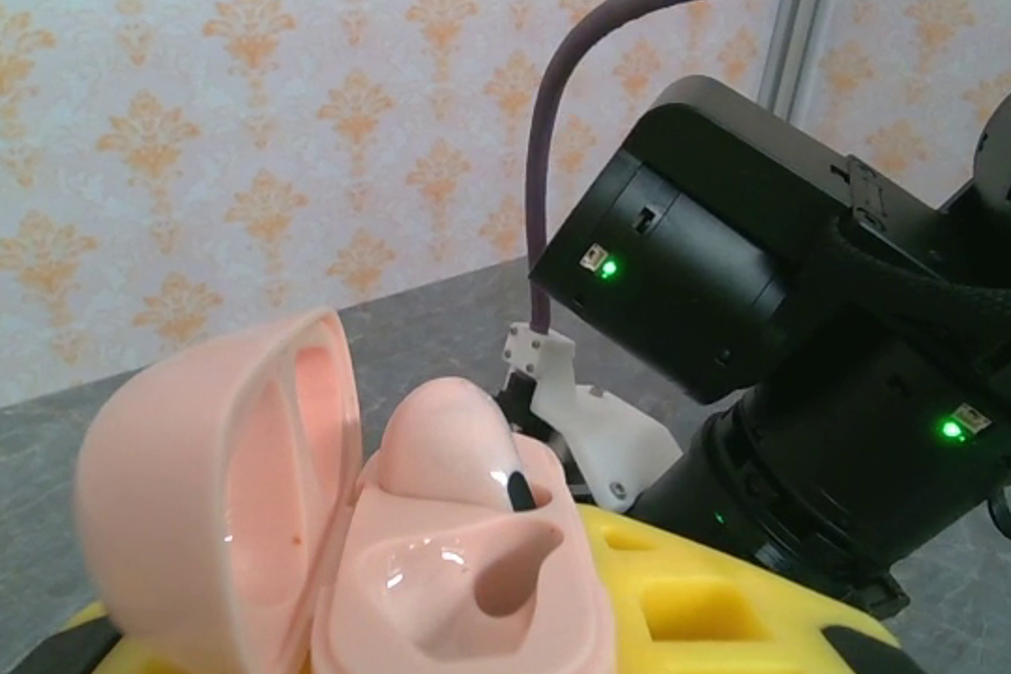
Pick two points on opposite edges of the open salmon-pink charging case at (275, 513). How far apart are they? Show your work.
Real span ≈ 4.2 cm
Edge pixels: (77, 513), (577, 513)
Span in pixels = 577 − 77 = 500 px
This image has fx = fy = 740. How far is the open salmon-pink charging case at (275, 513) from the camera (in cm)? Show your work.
Distance = focal length × real span / span in pixels = 740 × 4.2 / 500 = 6.2 cm
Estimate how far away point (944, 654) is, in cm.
33.9
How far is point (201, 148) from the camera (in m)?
0.476
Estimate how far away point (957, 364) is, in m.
0.156
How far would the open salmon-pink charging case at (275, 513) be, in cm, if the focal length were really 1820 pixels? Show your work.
Distance = focal length × real span / span in pixels = 1820 × 4.2 / 500 = 15.3 cm
